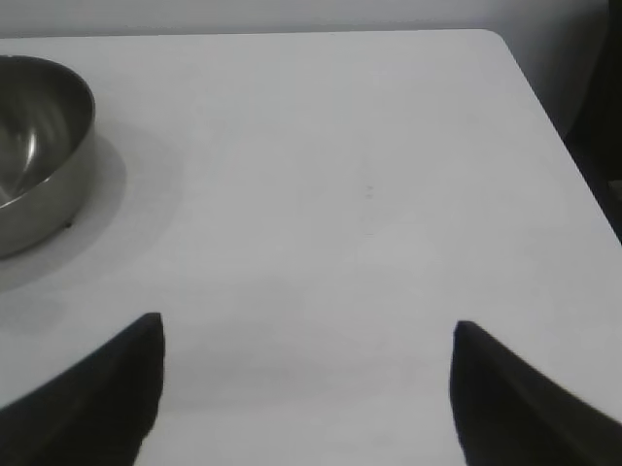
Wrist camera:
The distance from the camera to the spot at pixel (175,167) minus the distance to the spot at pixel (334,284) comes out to 3.7 inches.
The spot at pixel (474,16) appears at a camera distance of 27.4 inches.
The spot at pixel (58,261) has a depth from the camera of 16.6 inches.
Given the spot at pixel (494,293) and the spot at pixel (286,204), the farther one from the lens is the spot at pixel (286,204).
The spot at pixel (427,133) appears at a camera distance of 20.9 inches.
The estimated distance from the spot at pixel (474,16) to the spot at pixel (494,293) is 18.2 inches.
